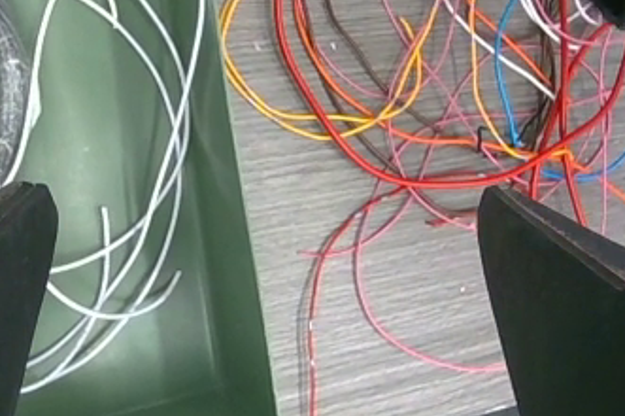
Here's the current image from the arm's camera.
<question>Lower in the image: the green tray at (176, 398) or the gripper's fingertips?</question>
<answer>the green tray at (176, 398)</answer>
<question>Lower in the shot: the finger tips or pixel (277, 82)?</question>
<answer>the finger tips</answer>
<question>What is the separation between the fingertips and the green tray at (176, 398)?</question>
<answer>approx. 16.4cm</answer>
